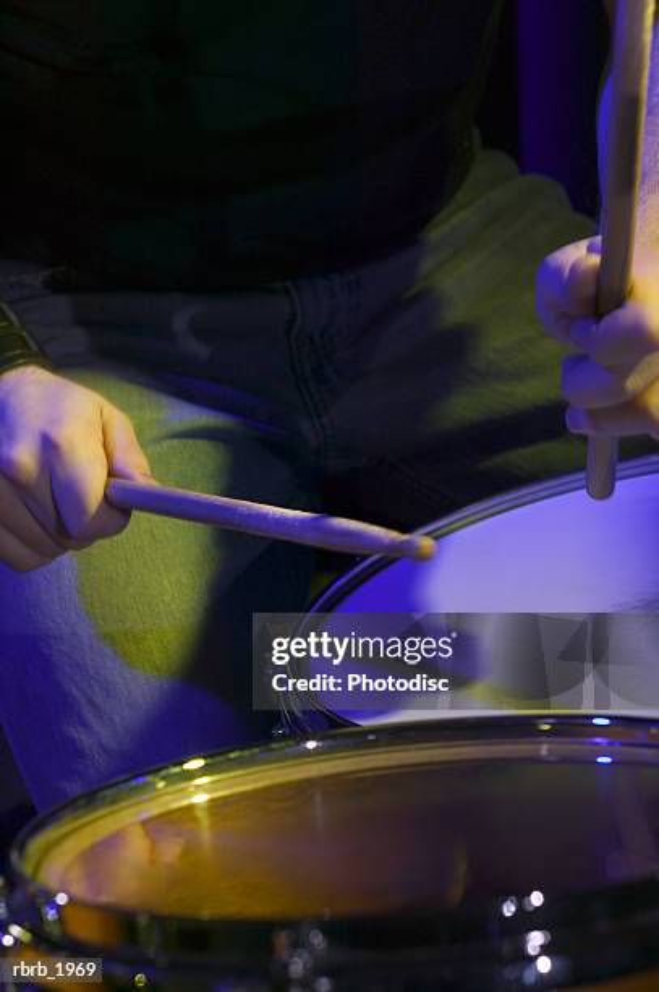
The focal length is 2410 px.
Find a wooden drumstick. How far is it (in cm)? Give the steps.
Location: (271, 521)
Edges: (106, 491), (433, 550)
Apparent size = √((433 − 106)² + (550 − 491)²) = 332 px
Physical size ≈ 25.0 cm
Distance = focal length × physical size ÷ apparent size = 2410 × 25.0 ÷ 332 = 181.5 cm
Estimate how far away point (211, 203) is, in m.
2.50
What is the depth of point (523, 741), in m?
1.69
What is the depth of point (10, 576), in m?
2.27
